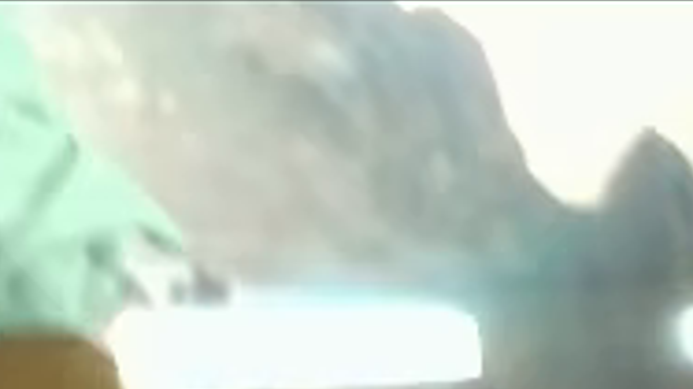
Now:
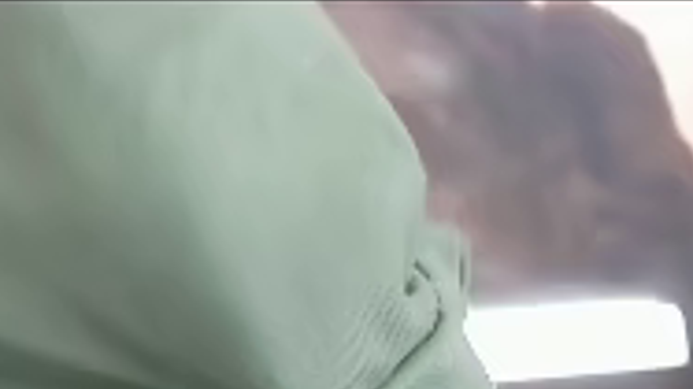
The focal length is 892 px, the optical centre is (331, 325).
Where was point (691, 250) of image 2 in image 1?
[514, 224]
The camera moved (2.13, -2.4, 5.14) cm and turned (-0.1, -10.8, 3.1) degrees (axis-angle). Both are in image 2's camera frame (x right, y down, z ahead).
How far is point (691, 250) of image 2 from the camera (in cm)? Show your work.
Same point in image 1: (514, 224)
Lens distortion: small
Without the rotation = (514, 224) rotated by (0.1, 10.8, -3.1) degrees = (692, 201)
Shift in y = 201 - 250 = -49 px
Pixels from centre = 201 - 325 = -124 px
Depth = (focal length * move down - pixels from centre * move ahead) / shift = (892 * (-2.4) - (-124) * 5.14) / (-49) = (-2140.8 - (-637.36)) / (-49) = -1503.44 / (-49) = 30.7 cm
